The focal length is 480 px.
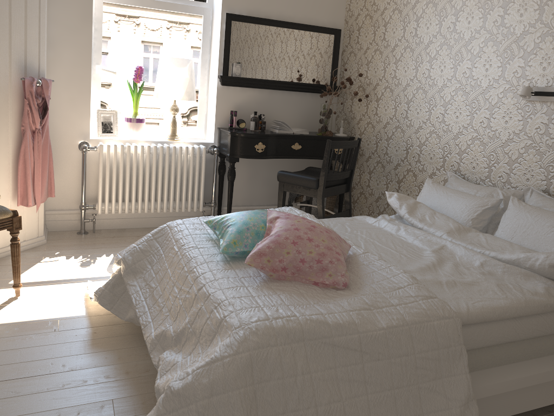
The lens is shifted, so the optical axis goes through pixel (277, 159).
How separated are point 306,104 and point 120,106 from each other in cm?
156

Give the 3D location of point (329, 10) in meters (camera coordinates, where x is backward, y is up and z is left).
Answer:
(-4.15, 1.30, -0.45)

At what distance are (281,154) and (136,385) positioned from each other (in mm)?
2221

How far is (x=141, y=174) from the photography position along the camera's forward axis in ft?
11.7

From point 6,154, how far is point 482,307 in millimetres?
2740

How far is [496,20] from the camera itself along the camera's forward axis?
2709mm

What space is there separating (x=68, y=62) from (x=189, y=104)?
101cm

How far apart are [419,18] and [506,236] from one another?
1.74 meters

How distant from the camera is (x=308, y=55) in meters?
4.13

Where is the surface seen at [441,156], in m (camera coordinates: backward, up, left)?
(-3.09, 0.02, -1.07)

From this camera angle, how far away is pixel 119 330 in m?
2.19

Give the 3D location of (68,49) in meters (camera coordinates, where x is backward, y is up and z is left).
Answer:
(-3.40, 0.78, 1.48)

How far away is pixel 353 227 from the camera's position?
2456 millimetres

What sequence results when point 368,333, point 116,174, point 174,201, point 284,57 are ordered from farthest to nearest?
point 284,57, point 174,201, point 116,174, point 368,333

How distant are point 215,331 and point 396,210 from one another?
4.98ft

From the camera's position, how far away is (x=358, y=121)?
3.99 metres

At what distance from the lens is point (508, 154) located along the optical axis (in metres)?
2.62

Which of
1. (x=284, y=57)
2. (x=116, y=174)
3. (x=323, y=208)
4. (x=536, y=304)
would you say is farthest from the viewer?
(x=284, y=57)

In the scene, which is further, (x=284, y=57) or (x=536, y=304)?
(x=284, y=57)

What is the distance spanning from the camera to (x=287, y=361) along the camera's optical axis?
1.25 meters

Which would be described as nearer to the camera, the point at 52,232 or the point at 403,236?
the point at 403,236

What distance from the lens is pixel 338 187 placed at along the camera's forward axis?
3429 mm

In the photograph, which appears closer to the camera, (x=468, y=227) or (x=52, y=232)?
(x=468, y=227)
